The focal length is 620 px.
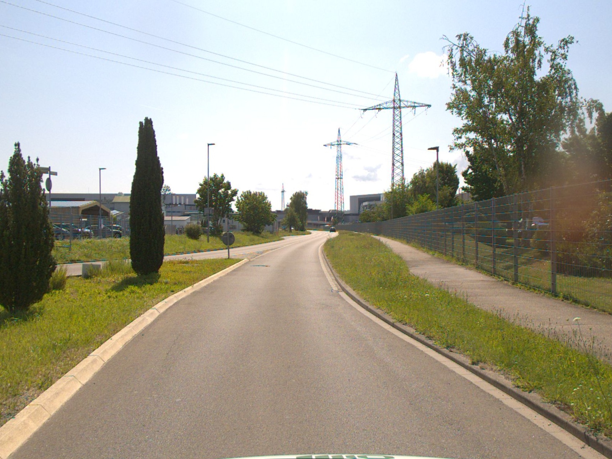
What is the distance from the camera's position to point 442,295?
39.2 ft

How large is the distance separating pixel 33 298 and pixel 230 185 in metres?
56.6

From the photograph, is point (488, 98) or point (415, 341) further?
point (488, 98)

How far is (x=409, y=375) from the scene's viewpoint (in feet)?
21.4

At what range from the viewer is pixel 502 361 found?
6.60m

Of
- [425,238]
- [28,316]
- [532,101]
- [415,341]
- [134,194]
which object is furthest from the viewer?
[425,238]

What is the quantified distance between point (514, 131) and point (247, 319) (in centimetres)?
1665

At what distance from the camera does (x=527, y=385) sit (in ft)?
18.5

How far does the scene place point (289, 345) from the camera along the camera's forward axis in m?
8.20

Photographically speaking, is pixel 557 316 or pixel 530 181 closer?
pixel 557 316

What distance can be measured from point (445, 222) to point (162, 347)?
20.7m

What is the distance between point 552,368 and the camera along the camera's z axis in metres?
5.96

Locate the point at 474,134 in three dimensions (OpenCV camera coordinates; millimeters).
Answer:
(7160, -3855, 26072)

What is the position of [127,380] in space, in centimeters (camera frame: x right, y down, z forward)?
(-182, 148, 636)

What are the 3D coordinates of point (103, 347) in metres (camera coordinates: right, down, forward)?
(-2.56, 1.42, 7.85)

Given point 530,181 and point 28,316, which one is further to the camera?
point 530,181

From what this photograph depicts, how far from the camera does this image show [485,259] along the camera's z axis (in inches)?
730

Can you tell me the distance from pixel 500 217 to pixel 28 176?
11.6 metres

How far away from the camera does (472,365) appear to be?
265 inches

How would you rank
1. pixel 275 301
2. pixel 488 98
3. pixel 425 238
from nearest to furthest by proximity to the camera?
pixel 275 301 → pixel 488 98 → pixel 425 238

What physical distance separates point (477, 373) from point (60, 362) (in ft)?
15.0

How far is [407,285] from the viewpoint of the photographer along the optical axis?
1355cm

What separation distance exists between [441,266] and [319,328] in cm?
1309
